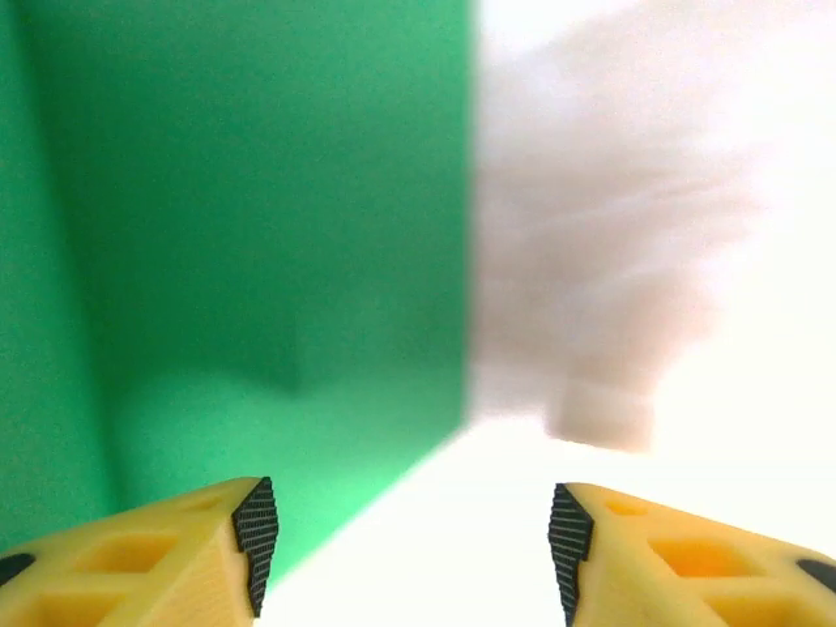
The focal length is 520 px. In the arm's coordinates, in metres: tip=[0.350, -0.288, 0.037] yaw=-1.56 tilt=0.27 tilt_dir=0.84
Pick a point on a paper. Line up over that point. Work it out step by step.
Paper: at (263, 235)
Spot straight below the gripper: (433, 446)
Error right in the image ~ -0.036 m
Error up in the image ~ 0.046 m
Image right, in the arm's axes = (cos(yaw), sin(yaw)) = (cos(-1.56), sin(-1.56)) = (0.011, -1.000)
Image up, in the arm's axes = (-sin(yaw), cos(yaw)) = (1.000, 0.011)
Move = error right * image right + error up * image up = -0.036 * (0.011, -1.000) + 0.046 * (1.000, 0.011) = (0.046, 0.037) m
Target = tip + move = (0.350, -0.288) + (0.046, 0.037) = (0.396, -0.251) m
Distance to move = sqrt(0.046**2 + 0.037**2) = 0.059 m
Lined up to begin with (within 0.02 m)? 0.059 >= 0.02, so no
